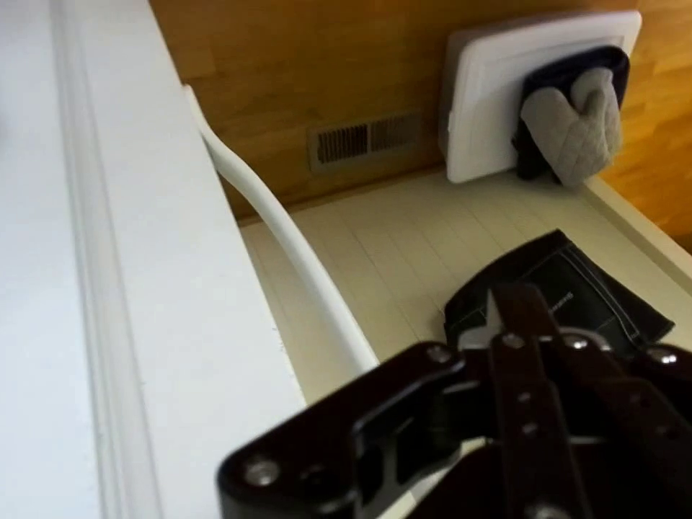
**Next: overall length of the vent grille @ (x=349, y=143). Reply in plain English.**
I'd guess 0.295m.

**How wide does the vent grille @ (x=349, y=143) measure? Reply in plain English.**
The vent grille @ (x=349, y=143): about 0.095m.

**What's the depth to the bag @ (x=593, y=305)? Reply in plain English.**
Looks like 1.080m.

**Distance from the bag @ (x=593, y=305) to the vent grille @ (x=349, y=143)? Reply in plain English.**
~0.694m

